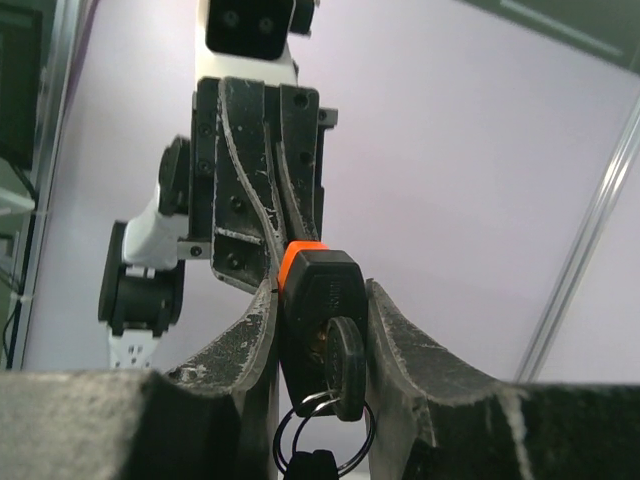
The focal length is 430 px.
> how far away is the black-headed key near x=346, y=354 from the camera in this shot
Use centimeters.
Around 10.7 cm.
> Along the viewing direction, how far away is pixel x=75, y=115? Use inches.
Around 27.6 in.
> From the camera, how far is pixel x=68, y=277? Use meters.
Around 0.776 m.
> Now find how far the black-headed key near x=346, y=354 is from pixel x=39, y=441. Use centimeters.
Around 8.1 cm.
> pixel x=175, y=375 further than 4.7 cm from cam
Yes.
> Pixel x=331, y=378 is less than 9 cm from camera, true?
No.
